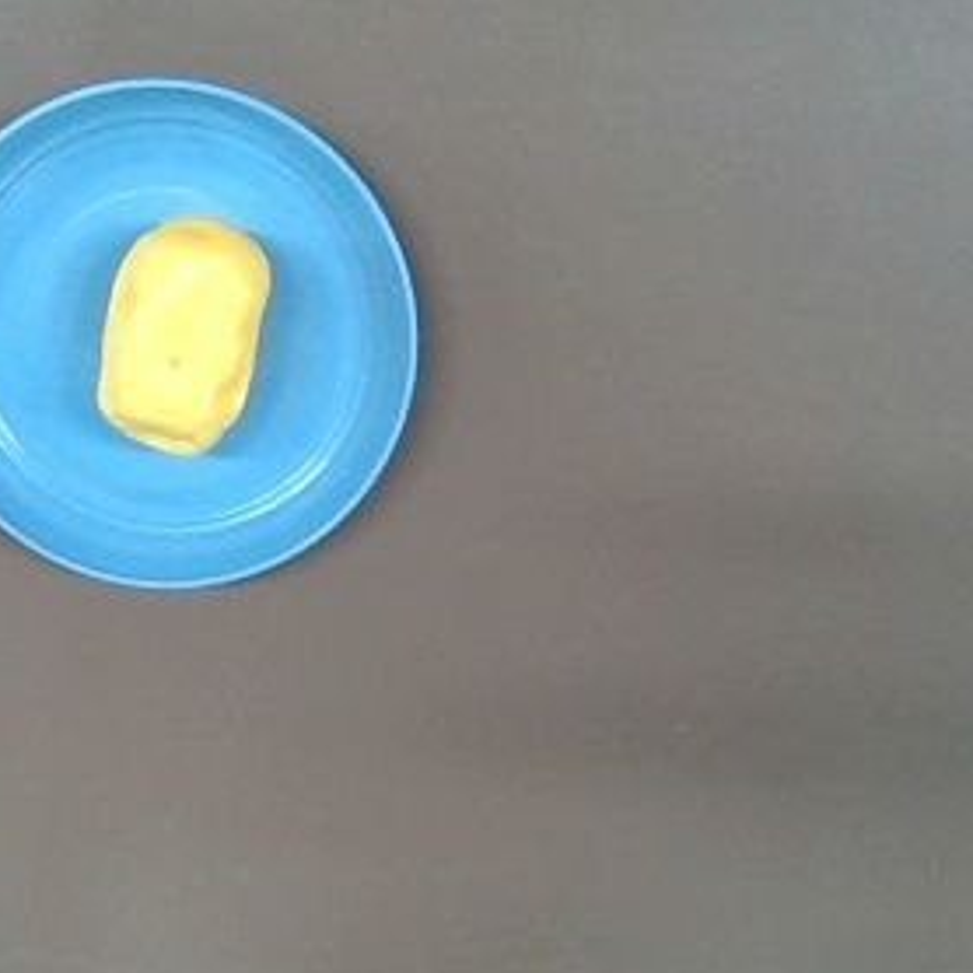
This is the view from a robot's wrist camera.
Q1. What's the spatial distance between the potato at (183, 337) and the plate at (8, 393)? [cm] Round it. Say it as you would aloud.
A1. nine centimetres

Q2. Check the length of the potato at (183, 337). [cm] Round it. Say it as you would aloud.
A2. nine centimetres

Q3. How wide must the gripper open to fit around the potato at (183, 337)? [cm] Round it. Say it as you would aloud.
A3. six centimetres

